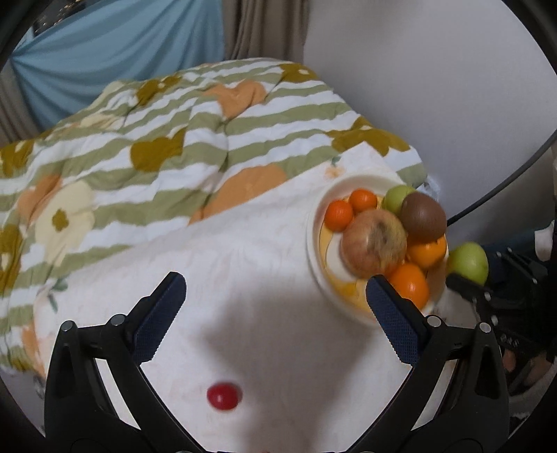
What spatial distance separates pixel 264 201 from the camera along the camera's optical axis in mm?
293

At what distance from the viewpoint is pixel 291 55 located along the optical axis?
1031mm

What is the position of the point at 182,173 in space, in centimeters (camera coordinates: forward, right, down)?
(44.6, -21.3, -8.9)

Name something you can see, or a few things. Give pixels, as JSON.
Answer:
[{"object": "small red cherry tomato", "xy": [224, 396]}]

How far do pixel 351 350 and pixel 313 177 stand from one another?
0.239 m

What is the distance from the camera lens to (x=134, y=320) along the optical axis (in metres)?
0.061

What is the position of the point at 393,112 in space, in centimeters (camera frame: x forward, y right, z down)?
(71.0, 47.2, -41.0)

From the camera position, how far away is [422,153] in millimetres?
663

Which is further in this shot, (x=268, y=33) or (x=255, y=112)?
(x=268, y=33)

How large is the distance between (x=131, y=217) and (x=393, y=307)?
1.753ft

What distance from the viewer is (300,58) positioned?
1033 mm

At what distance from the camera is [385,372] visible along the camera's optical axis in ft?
0.567

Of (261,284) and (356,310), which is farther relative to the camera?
(261,284)

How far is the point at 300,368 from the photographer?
0.178 metres

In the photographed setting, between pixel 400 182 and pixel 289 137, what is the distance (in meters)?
0.390

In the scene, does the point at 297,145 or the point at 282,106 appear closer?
the point at 297,145

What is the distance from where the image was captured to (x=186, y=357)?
0.172 metres

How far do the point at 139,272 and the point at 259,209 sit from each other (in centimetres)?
17.3
